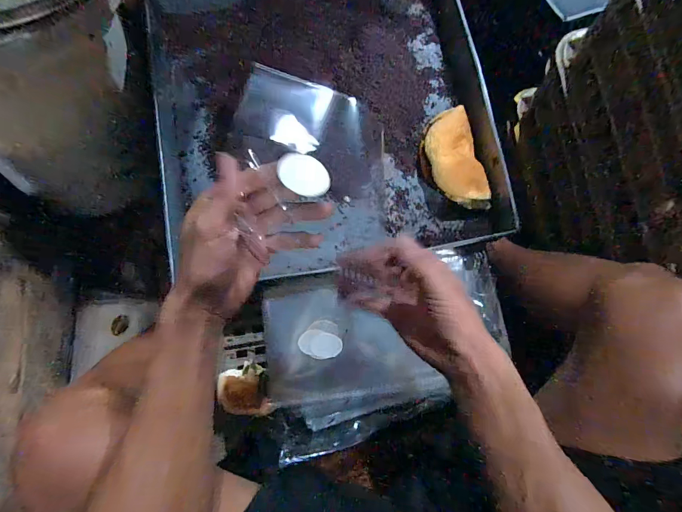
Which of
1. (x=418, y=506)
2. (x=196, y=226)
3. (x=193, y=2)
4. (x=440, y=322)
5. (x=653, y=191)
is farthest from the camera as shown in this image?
(x=193, y=2)

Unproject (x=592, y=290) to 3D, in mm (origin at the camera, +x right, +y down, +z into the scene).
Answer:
(275, 38, 396)

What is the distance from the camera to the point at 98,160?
56.2 cm

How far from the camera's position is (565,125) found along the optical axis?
1.734ft

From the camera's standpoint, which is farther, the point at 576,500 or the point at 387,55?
the point at 387,55

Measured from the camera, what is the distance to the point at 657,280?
13.25 inches

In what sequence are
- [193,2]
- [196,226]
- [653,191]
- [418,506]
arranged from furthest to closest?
[193,2]
[653,191]
[418,506]
[196,226]

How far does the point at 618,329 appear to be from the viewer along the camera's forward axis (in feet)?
1.195

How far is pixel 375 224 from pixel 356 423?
0.883ft

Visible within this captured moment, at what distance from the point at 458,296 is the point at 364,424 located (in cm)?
23.2

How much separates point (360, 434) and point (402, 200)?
322 mm

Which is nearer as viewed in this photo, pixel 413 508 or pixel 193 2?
pixel 413 508

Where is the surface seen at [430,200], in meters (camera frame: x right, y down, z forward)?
(0.131, -0.082, 0.534)

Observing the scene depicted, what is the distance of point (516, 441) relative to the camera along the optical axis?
0.284 m

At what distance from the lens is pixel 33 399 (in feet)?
1.756

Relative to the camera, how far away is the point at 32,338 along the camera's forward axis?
54.4cm

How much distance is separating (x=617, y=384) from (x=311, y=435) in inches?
13.04

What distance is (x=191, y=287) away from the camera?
260mm

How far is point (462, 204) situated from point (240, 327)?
0.359 meters

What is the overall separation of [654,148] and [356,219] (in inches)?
14.06

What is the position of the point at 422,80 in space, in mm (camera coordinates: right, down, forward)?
(129, -275, 573)

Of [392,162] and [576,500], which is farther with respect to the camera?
[392,162]

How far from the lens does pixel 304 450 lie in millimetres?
416
